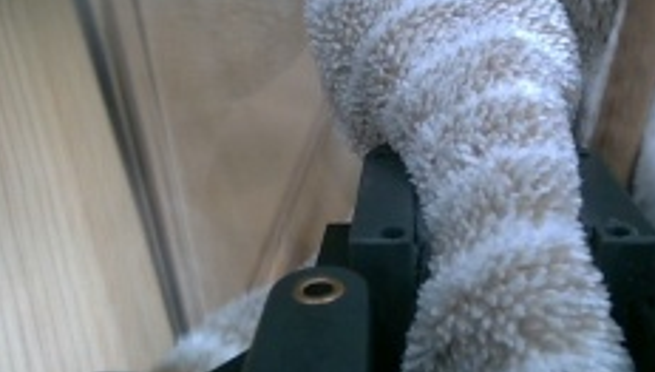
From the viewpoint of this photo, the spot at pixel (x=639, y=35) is 9.0 cm away.
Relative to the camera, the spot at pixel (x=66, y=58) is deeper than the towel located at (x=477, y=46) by 11.5 cm.
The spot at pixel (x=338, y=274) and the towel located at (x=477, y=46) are 3.9 cm apart.
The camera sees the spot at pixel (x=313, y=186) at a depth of 17.6 cm.
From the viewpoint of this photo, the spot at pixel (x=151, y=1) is 21.9 cm away.
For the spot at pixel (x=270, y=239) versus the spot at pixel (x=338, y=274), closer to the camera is the spot at pixel (x=338, y=274).
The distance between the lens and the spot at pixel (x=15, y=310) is 15.3 cm.
